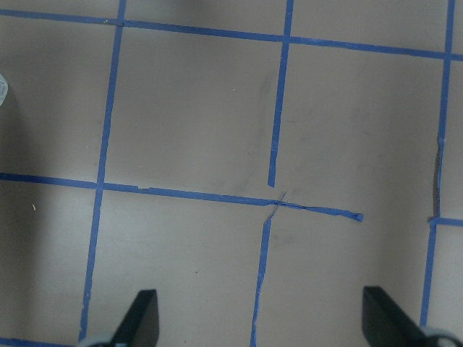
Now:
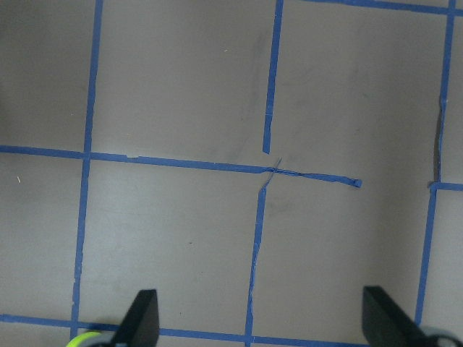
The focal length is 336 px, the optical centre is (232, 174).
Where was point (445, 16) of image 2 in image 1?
[441, 61]
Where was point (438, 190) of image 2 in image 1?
[438, 225]
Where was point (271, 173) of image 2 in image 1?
[276, 206]
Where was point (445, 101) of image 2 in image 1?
[443, 140]
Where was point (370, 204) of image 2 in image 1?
[371, 238]
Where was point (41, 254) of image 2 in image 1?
[52, 280]
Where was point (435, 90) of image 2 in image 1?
[434, 129]
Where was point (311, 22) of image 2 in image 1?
[315, 64]
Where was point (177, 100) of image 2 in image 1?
[187, 135]
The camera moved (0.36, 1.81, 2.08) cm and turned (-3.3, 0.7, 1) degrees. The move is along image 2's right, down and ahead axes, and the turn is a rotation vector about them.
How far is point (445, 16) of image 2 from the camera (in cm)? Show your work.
Same point in image 1: (441, 61)
Lens distortion: small
With the camera's turn undone = (441, 61) rotated by (3.3, -0.7, -1) degrees = (438, 36)
Parallax in y = 36 - 16 = 20 px
Pixels from centre = 36 - 174 = -138 px
Depth = (focal length · move down - pixels from centre · move ahead) / parallax = (336 · 1.81 - (-138) · 2.08) / 20 = (608.16 - (-287.04)) / 20 = 895.2 / 20 = 44.8 cm
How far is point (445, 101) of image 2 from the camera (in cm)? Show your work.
Same point in image 1: (443, 140)
Lens distortion: small
With the camera's turn undone = (443, 140) rotated by (3.3, -0.7, -1) degrees = (438, 117)
Parallax in y = 117 - 101 = 16 px
Pixels from centre = 117 - 174 = -57 px
Depth = (focal length · move down - pixels from centre · move ahead) / parallax = (336 · 1.81 - (-57) · 2.08) / 16 = (608.16 - (-118.56)) / 16 = 726.72 / 16 = 45.4 cm
